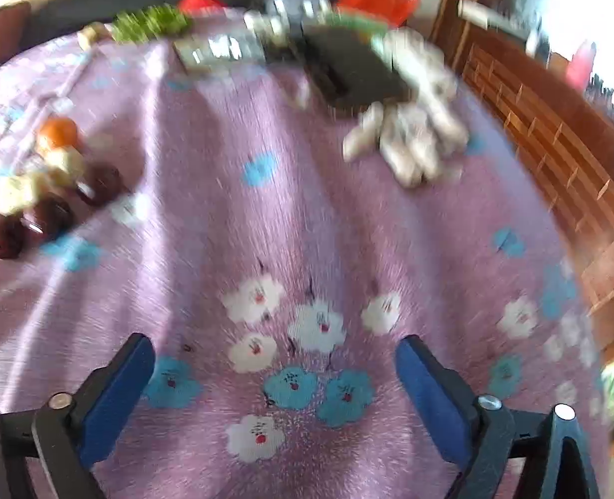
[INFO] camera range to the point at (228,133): 7.8 inches
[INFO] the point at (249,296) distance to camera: 5.2 inches
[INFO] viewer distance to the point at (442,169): 7.6 inches
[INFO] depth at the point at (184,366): 4.4 inches
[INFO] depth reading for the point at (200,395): 4.1 inches
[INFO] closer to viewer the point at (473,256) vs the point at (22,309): The point at (22,309)
